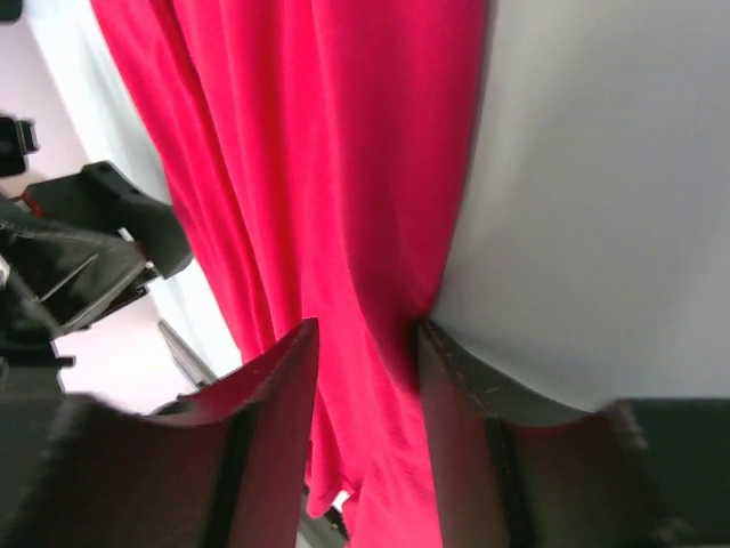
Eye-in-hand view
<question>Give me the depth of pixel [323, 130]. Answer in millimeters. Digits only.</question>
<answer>156</answer>
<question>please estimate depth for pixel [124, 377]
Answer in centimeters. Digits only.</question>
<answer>77.1</answer>
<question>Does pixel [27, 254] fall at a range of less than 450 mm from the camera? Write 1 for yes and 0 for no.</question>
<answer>1</answer>
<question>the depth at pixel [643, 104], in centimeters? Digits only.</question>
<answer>8.5</answer>
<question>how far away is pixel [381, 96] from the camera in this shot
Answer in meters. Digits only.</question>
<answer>0.123</answer>
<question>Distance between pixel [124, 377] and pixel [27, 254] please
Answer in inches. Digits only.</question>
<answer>23.5</answer>
